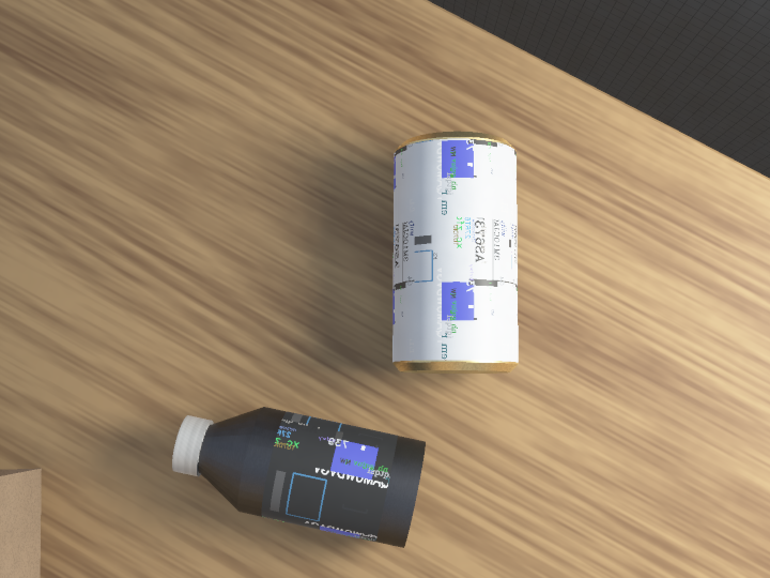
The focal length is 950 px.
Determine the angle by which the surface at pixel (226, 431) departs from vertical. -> about 42°
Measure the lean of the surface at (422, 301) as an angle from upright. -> about 57°
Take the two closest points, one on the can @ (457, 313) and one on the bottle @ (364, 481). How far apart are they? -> about 33 mm
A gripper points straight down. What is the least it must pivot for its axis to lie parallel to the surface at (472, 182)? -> about 78°
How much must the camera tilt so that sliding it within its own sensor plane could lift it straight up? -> about 83°
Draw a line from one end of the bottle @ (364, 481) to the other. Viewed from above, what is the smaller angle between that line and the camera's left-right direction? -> about 12°
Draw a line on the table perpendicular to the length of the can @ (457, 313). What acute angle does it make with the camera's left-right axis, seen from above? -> about 4°
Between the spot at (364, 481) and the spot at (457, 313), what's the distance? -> about 96 mm
